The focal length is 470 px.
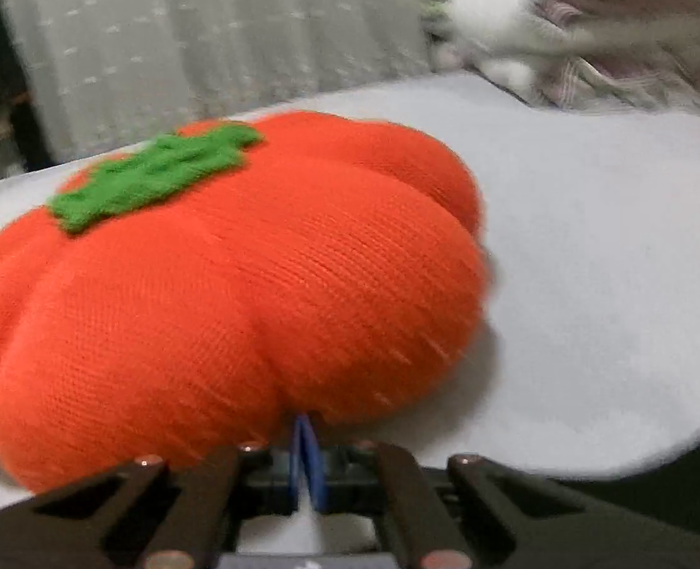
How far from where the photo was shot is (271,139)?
0.29 metres

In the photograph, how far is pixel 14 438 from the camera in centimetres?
14.7

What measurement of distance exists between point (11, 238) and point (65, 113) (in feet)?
6.98

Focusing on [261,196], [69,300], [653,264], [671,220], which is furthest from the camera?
[671,220]

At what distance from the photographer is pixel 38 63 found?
171.6cm

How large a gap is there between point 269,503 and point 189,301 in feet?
0.33

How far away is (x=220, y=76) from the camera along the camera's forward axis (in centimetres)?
193.4

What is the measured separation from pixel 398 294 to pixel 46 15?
2.40m

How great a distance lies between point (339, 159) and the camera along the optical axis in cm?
25.8

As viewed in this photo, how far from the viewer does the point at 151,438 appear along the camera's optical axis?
0.500 ft

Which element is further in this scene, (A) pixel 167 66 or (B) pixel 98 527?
(A) pixel 167 66

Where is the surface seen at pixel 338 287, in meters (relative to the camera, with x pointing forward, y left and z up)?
(0.183, 0.004, -0.001)

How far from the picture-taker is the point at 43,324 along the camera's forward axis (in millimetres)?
171

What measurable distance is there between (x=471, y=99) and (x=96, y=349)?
82.0 cm

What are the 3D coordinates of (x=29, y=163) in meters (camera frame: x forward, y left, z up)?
(1.908, 1.586, 0.639)

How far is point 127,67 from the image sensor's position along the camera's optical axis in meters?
1.83

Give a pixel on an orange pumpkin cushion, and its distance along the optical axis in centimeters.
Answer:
(221, 283), 18.3 centimeters

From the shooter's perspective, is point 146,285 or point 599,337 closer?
point 146,285
